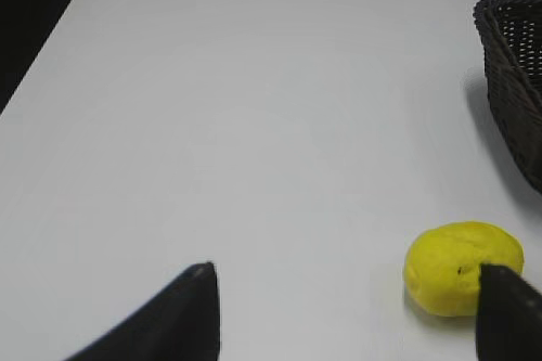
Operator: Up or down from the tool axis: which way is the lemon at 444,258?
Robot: down
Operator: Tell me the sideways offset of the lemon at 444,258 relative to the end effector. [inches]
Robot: 2.7 inches right
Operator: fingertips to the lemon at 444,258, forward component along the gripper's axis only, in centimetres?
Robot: 20.7 centimetres
